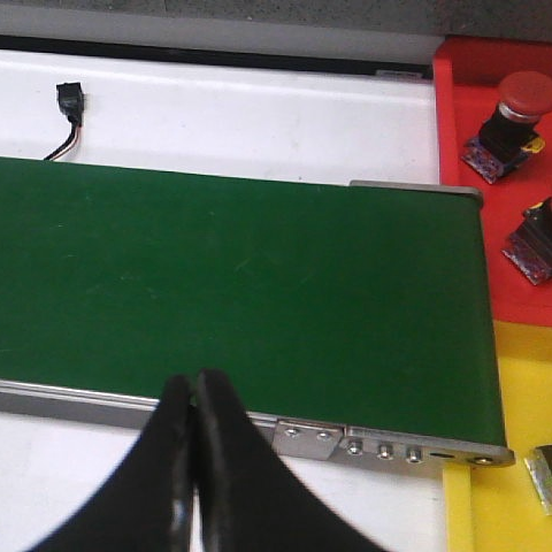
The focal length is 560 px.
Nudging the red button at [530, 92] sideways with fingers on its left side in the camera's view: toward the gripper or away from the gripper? away from the gripper
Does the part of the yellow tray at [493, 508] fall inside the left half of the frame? no
